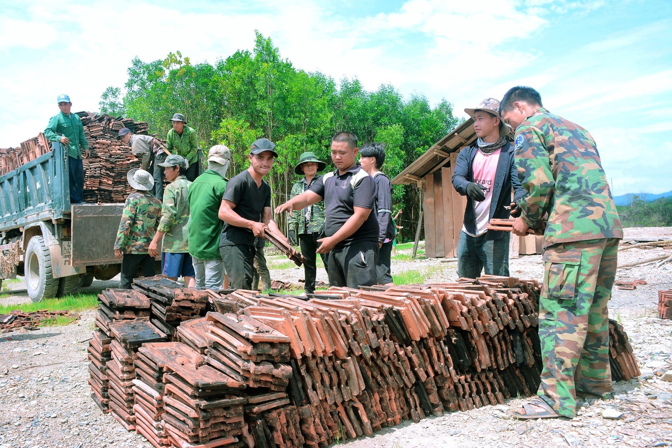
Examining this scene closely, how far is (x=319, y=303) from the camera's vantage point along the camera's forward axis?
3.27 m

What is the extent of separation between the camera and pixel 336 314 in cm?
288

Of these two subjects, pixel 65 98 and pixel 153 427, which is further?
pixel 65 98

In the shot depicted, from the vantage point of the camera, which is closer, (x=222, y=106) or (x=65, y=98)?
(x=65, y=98)

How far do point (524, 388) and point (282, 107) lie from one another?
842 inches

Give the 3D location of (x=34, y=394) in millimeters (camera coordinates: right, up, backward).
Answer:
(-2552, -1442, -3893)

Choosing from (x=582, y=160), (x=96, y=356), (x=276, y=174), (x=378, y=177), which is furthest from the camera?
(x=276, y=174)

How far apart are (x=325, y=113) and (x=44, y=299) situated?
18.3 metres

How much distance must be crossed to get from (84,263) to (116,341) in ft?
14.9

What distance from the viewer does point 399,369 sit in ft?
10.1

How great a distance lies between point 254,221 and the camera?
15.8 feet

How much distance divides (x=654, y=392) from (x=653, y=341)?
155cm

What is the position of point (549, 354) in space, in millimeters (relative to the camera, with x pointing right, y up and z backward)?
(1407, -858, -3031)

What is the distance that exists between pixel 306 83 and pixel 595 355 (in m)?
21.8

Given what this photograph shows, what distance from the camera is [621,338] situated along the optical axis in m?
3.71

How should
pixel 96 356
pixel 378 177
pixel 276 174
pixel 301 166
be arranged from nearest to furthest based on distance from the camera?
pixel 96 356 < pixel 378 177 < pixel 301 166 < pixel 276 174

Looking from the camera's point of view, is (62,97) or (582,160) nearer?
(582,160)

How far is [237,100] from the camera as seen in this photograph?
957 inches

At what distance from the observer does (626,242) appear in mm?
14031

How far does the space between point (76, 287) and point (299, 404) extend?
7.35 meters

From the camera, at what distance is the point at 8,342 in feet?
18.6

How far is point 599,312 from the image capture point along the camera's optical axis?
10.5 ft

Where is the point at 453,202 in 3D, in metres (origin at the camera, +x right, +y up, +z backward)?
(3.66, 0.67, -14.30)
